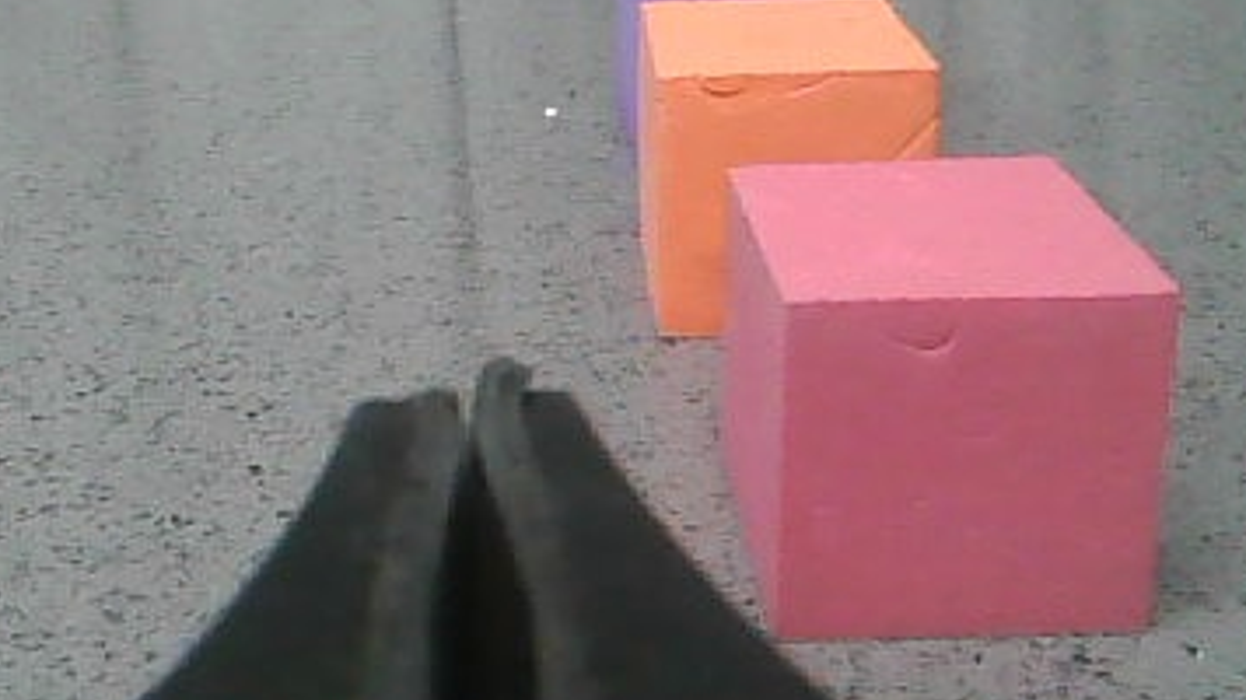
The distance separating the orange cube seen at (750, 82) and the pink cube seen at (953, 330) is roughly 111 mm.
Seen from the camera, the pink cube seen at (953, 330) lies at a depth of 258 mm.
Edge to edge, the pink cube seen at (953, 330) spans 75 mm.
